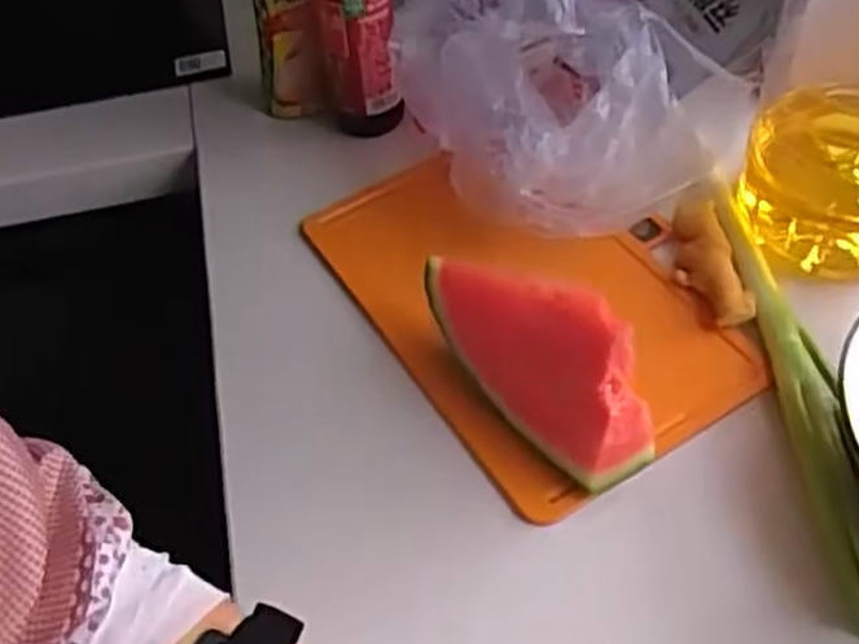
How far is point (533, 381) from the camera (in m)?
0.58
